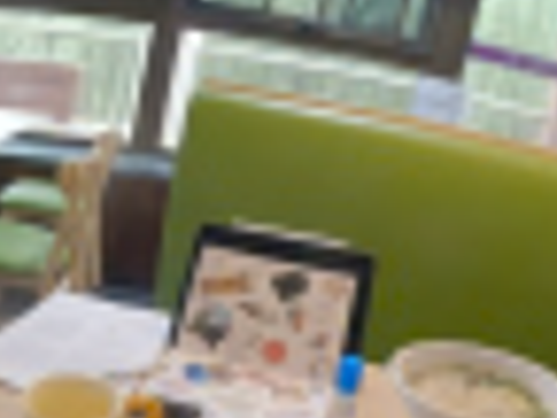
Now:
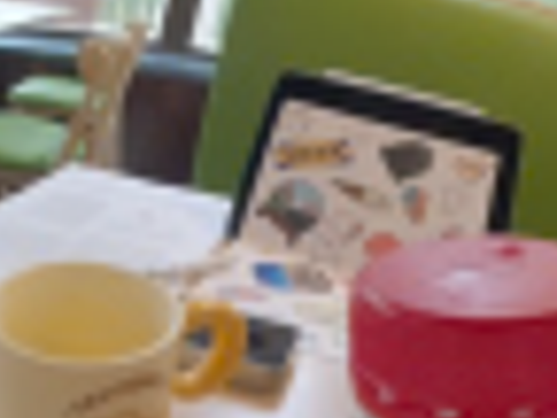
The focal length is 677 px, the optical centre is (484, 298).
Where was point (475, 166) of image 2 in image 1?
[339, 287]
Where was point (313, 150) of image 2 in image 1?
[224, 282]
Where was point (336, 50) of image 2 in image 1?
[265, 176]
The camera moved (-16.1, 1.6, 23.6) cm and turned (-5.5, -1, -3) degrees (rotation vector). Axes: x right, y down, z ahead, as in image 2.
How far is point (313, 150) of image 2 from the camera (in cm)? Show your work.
Same point in image 1: (224, 282)
Lens distortion: too large to triangulate
Estimated depth ≈ 58.7 cm
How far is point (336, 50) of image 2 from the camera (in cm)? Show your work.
Same point in image 1: (265, 176)
Lens distortion: too large to triangulate
Estimated depth ≈ 106.6 cm
